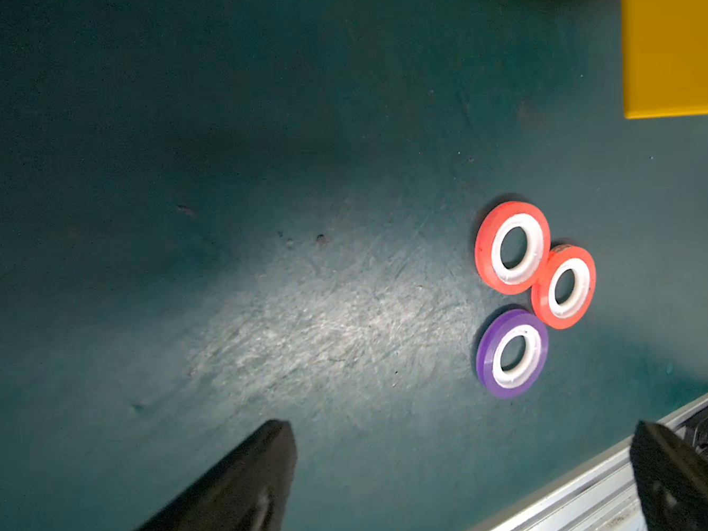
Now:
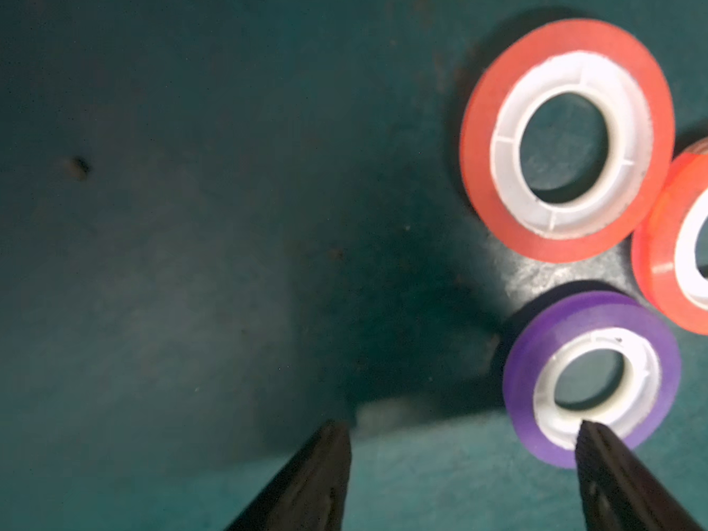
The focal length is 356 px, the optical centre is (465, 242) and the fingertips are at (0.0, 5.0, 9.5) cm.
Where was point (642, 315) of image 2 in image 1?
[536, 319]
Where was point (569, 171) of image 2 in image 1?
[512, 255]
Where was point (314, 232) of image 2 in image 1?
[415, 276]
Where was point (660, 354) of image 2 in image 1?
[541, 339]
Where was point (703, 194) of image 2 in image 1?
[558, 268]
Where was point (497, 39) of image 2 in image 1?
[493, 203]
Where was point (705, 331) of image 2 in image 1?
[556, 327]
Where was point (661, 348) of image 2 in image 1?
[541, 335]
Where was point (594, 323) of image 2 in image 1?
[518, 322]
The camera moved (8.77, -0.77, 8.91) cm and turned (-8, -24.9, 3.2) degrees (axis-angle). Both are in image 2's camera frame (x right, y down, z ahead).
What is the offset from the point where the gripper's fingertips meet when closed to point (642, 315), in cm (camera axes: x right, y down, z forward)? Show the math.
Same point in image 1: (536, 319)
Lens distortion: small
Corrected for the turn = (536, 319) rotated by (8, 24.9, -3.2) degrees = (725, 268)
Shift in x = 725 - 642 = 83 px
Pixels from centre = 725 - 465 = 260 px
Depth = (focal length * move right - pixels from centre * move ahead) / shift = (356 * 8.77 - 260 * 8.91) / 83 = (3122.12 - 2316.6) / 83 = 805.52 / 83 = 9.7 cm
Right of the camera ~ 4.8 cm
Down from the camera ~ 1.8 cm
Offset = (right, down, depth) - fingertips = (4.8, 1.8, 9.7) - (0.0, 5.0, 9.5) = (4.8, -3.2, 0.2) cm
Between the fingers? no
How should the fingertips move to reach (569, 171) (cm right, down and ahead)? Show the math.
Same point in image 1: (512, 255)
Lens distortion: small
Corrected for the turn = (512, 255) rotated by (8, 24.9, -3.2) degrees = (691, 194)
Shift in x = 691 - 569 = 122 px
Pixels from centre = 691 - 465 = 226 px
Depth = (focal length * move right - pixels from centre * move ahead) / shift = (356 * 8.77 - 226 * 8.91) / 122 = (3122.12 - 2013.66) / 122 = 1108.46 / 122 = 9.1 cm
Right of the camera = (x - centre x) * depth / focal length = (569 - 465) * 9.1 / 356 = 2.7 cm
Down from the camera = (y - centre y) * depth / focal length = (171 - 242) * 9.1 / 356 = -1.8 cm
Offset = (right, down, depth) - fingertips = (2.7, -1.8, 9.1) - (0.0, 5.0, 9.5) = (2.7, -6.8, -0.4) cm
Between the fingers? no
